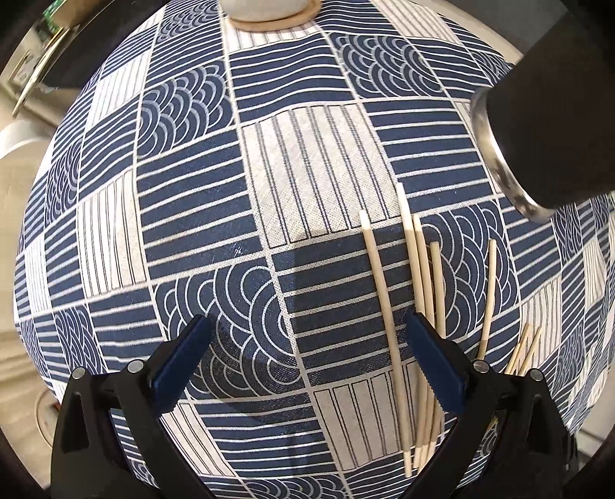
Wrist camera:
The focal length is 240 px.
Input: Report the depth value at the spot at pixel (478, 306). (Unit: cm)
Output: It's roughly 11.0 cm from the lens.
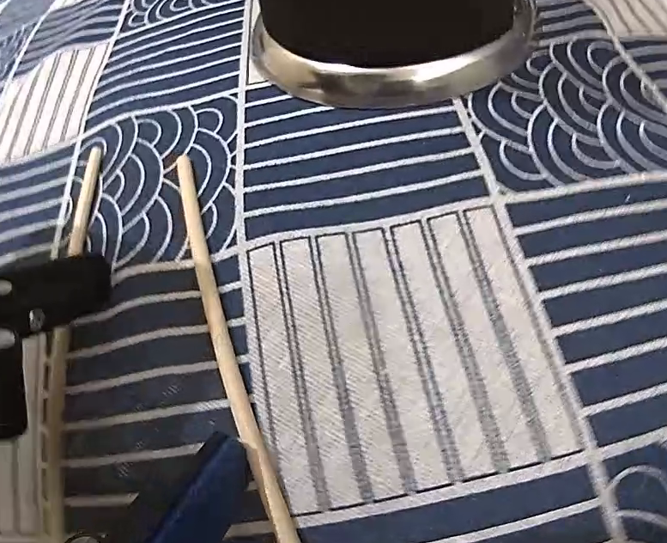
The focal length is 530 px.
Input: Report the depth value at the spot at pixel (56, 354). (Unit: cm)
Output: It's roughly 14.6 cm from the lens.
